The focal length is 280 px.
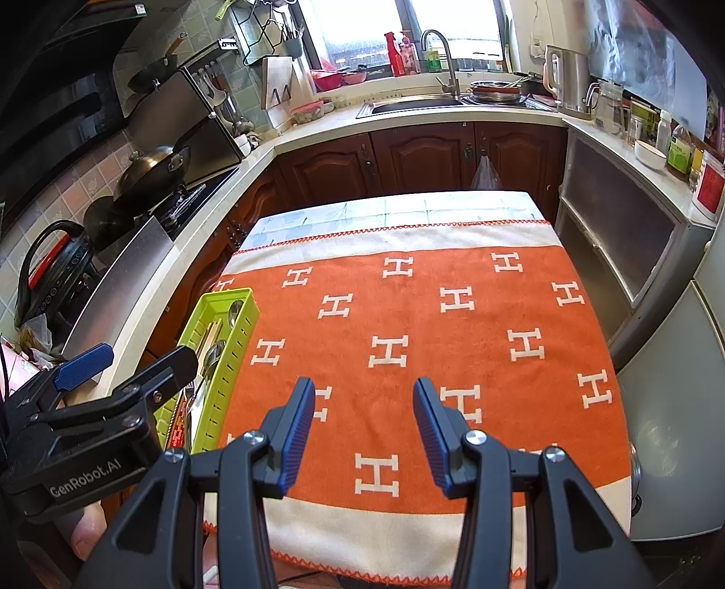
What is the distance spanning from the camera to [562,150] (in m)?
0.698

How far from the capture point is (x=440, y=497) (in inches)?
8.58

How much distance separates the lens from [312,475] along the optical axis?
0.259 metres

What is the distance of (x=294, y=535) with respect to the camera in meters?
0.215

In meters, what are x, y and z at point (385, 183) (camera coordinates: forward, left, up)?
(0.943, -0.083, 0.477)

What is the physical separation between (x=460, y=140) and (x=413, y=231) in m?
0.595

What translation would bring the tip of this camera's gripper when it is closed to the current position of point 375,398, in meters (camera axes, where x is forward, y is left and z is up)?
(0.175, -0.012, -0.061)

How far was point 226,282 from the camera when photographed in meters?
0.512

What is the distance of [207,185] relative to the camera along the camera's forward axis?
731mm

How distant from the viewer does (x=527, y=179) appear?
83.8cm

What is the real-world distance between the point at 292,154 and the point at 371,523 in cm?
105.4

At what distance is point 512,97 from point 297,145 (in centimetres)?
87.1

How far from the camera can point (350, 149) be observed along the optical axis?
33.39 inches

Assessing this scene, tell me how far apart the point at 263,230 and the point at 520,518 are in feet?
2.339

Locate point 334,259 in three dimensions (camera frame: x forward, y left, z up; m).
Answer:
(0.473, 0.050, 0.092)

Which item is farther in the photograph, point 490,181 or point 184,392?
point 490,181

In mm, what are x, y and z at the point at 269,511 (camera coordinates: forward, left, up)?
(236, 104, -221)

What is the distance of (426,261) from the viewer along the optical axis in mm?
421

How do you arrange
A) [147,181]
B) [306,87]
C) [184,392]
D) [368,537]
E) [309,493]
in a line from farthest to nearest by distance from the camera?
[306,87] → [147,181] → [184,392] → [309,493] → [368,537]

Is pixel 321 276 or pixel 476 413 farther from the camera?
pixel 321 276

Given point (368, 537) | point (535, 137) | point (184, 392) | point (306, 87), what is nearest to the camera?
point (368, 537)

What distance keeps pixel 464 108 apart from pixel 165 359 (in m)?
1.034

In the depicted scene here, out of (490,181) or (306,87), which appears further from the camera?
(306,87)

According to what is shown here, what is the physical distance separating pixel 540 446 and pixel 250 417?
13.49 inches

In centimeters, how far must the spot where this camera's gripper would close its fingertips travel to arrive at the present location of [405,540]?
19.8

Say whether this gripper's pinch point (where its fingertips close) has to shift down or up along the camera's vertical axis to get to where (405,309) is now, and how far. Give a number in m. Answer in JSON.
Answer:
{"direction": "up", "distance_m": 0.041}

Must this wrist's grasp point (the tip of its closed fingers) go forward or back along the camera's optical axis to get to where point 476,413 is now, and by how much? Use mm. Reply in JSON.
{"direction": "forward", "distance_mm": 134}
